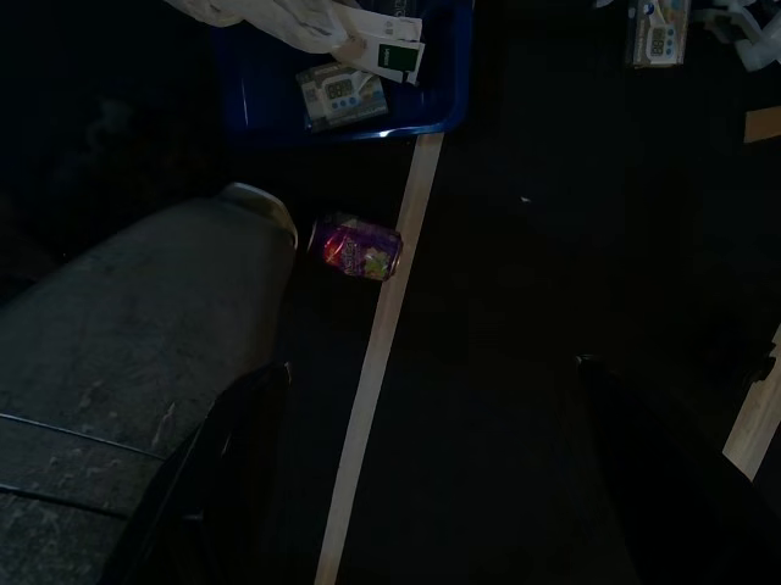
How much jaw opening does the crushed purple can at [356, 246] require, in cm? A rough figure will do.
6 cm.
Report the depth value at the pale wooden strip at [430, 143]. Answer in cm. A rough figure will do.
58 cm.
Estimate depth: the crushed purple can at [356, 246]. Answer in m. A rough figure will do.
0.55 m.
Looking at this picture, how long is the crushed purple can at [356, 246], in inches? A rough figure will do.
4 in.
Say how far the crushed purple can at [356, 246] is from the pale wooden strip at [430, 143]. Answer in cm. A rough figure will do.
16 cm.
